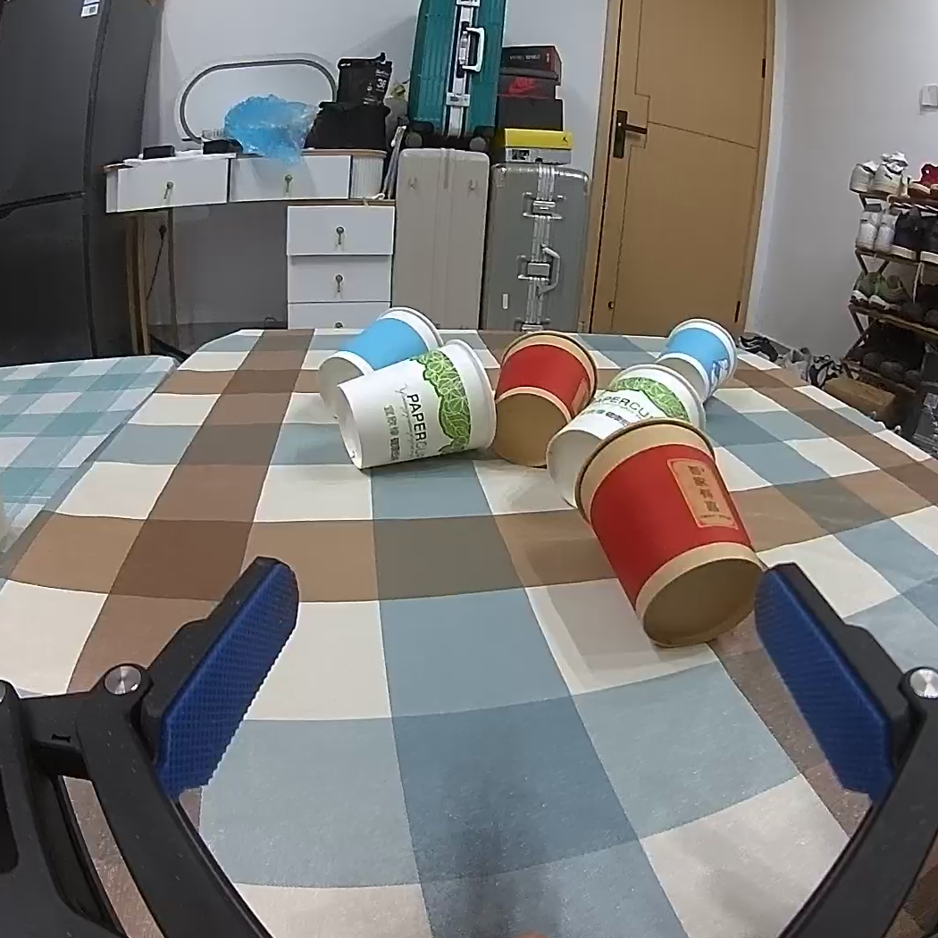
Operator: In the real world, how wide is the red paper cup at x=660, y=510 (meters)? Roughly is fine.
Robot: 0.06 m
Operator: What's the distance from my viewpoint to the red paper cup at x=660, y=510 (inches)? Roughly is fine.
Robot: 9 in
